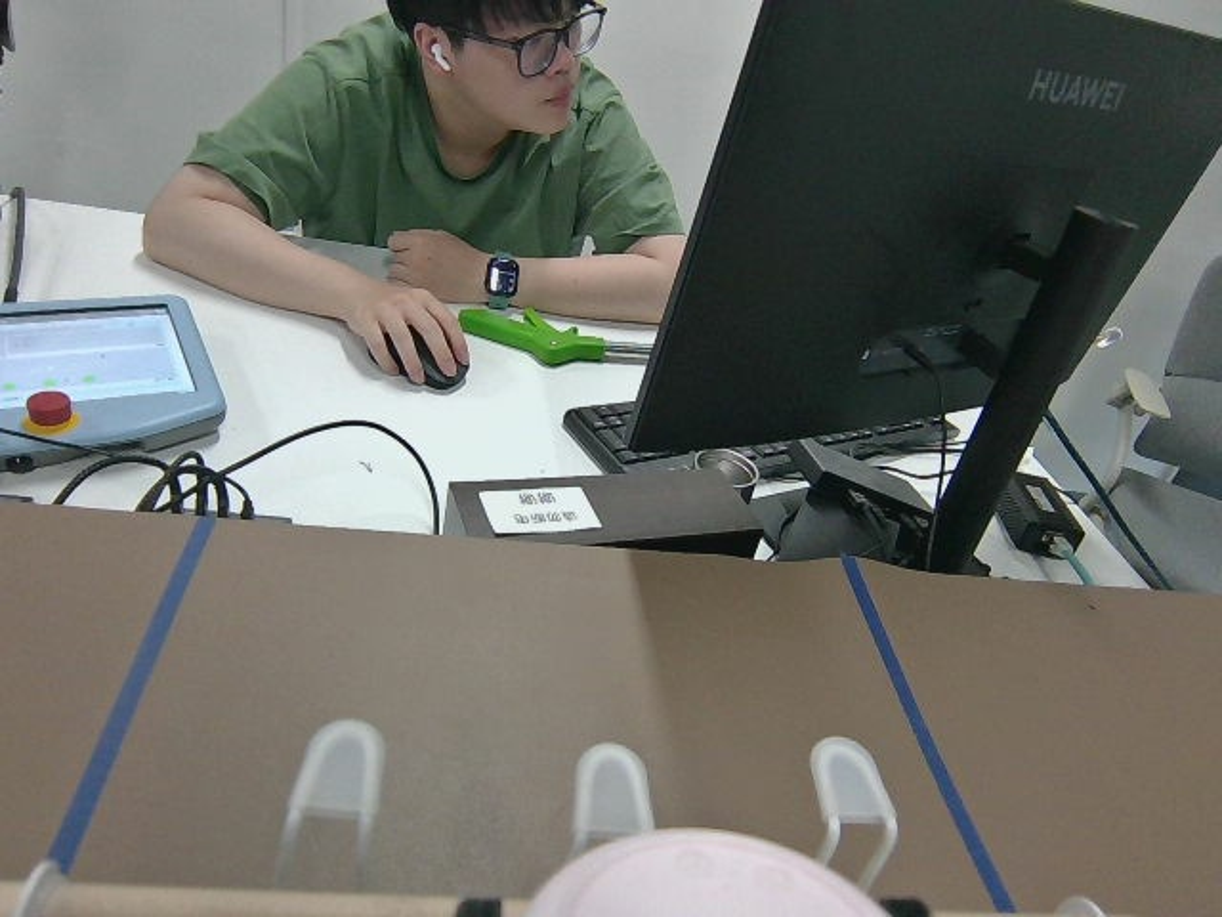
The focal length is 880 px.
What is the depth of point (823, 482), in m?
0.754
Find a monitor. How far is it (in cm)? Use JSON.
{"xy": [892, 262], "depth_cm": 58.8}
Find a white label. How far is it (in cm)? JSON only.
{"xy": [527, 511], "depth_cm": 62.9}
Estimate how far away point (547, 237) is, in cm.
114.0
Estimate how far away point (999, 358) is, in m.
0.691
